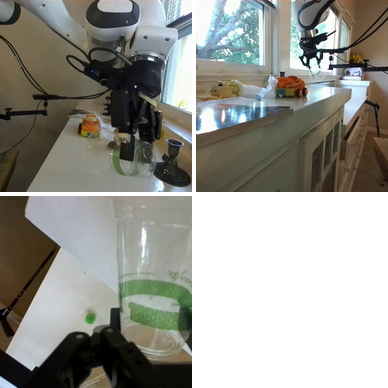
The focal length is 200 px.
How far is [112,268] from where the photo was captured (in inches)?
11.27

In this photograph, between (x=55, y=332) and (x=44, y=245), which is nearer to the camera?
(x=55, y=332)

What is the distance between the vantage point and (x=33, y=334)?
994 mm

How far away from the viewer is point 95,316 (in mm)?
715

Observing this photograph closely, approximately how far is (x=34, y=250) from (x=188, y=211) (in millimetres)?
1657

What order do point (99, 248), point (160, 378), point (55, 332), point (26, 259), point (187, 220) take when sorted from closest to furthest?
point (160, 378) < point (187, 220) < point (99, 248) < point (55, 332) < point (26, 259)

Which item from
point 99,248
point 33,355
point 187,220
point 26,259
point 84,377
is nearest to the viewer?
point 84,377

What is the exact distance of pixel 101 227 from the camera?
0.839 ft

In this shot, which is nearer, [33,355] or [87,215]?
[87,215]

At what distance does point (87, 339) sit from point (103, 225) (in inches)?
6.99

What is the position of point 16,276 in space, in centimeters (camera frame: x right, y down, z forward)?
(-77.0, -15.0, 200.6)

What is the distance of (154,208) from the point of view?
8.11 inches

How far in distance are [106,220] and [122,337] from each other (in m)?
0.175

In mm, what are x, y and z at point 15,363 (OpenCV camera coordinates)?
(-119, 107, 305)

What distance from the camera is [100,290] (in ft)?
2.053

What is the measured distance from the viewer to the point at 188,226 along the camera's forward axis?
0.197m

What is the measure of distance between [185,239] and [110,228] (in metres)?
0.094

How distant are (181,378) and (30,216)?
0.290 metres

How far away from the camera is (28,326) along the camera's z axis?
0.972m

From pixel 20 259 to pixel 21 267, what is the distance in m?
0.096

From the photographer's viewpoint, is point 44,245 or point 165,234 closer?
point 165,234

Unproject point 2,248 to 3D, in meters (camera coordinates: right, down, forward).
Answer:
(-0.829, -0.385, 1.844)

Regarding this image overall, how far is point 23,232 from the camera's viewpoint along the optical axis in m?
1.638
